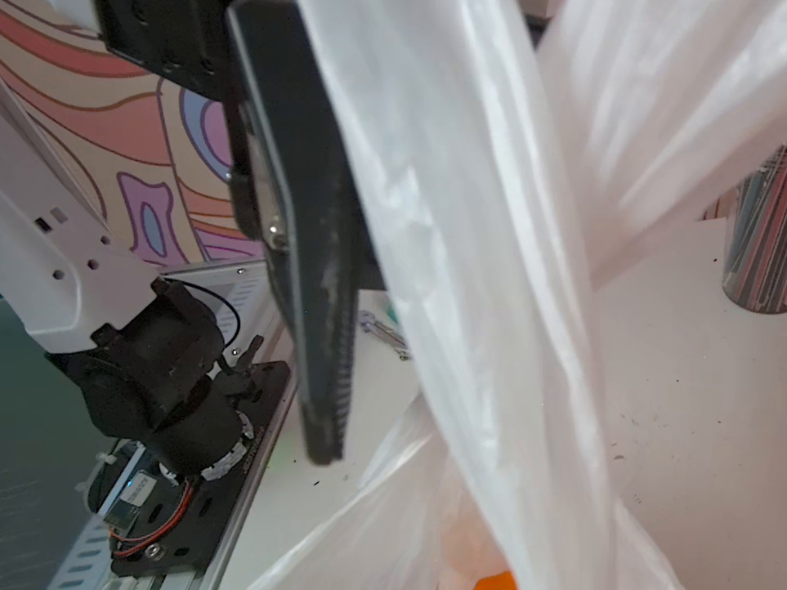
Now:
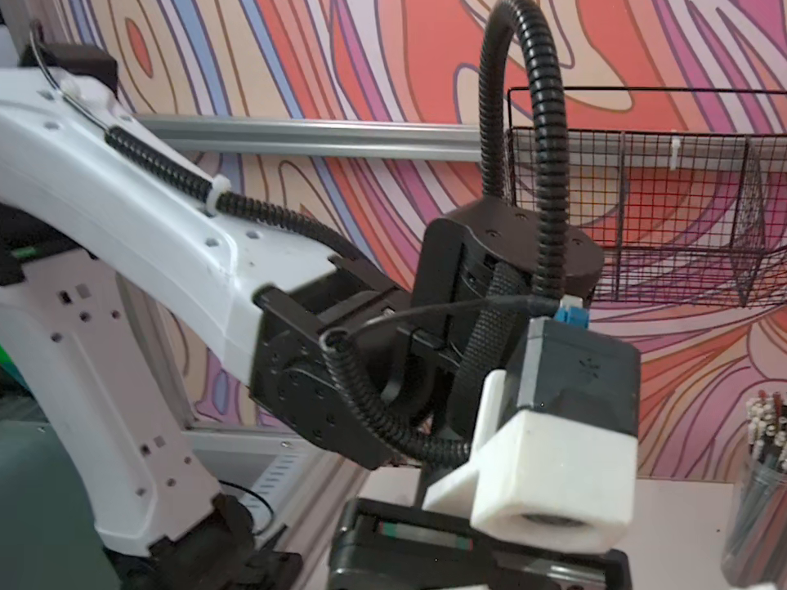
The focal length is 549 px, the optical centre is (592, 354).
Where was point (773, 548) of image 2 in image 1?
[775, 248]
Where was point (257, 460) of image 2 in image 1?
[216, 292]
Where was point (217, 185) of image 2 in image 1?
moved
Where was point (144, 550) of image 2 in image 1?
[87, 341]
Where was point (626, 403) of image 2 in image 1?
moved
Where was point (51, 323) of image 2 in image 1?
out of view
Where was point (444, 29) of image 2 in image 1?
out of view
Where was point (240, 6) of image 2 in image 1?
out of view
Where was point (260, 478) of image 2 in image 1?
[224, 307]
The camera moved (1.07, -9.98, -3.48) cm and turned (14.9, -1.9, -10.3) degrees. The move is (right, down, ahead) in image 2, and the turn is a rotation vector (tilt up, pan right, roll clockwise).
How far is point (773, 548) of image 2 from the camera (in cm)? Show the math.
Same point in image 1: (775, 248)
Lens distortion: small, but non-square pixels can throw off triangulation
Depth by eye ≈ 52.0 cm
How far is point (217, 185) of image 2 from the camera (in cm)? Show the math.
Same point in image 1: it moved, so can't triangulate
Depth by eye ≈ 28.1 cm
